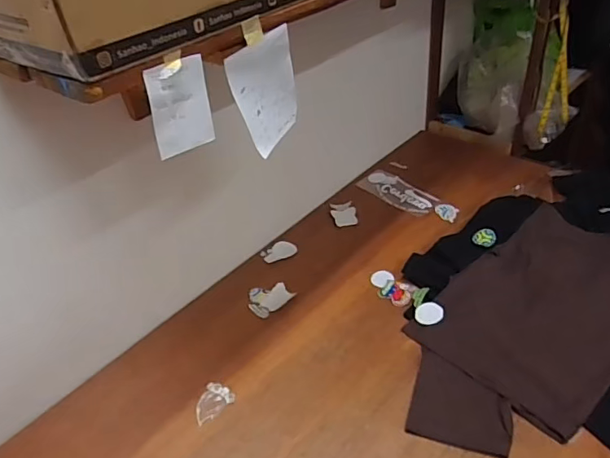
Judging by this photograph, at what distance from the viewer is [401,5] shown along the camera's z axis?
1379 millimetres

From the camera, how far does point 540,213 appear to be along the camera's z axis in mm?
1210

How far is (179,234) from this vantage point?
44.86 inches

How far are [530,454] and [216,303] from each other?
2.331 feet

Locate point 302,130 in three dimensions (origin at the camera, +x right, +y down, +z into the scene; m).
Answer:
(-0.007, -0.263, 1.309)

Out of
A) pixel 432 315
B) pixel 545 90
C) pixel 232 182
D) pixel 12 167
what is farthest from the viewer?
pixel 545 90

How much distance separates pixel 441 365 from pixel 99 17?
0.82m

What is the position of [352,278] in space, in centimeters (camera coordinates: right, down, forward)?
(11.3, 11.8, 117.2)

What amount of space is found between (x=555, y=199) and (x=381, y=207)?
470 millimetres

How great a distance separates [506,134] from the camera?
4.919 feet

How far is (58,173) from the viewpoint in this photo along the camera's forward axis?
3.114 feet

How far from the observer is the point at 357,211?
1.37m

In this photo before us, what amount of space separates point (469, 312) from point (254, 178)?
0.59m

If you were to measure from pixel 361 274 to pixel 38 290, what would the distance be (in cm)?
69.7

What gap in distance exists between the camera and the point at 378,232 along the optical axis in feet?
4.28

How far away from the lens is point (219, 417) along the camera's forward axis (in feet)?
3.00

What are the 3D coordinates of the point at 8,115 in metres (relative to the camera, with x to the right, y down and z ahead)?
(-0.533, -0.204, 0.878)

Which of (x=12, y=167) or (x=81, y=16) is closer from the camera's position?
(x=81, y=16)

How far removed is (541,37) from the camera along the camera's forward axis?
1.35 m

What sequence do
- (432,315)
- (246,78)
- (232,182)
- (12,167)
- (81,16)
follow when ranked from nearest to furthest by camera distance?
(81,16), (246,78), (12,167), (432,315), (232,182)

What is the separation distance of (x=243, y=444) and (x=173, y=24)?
693mm

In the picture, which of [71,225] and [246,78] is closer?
[246,78]

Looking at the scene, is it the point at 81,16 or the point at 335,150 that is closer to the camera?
the point at 81,16
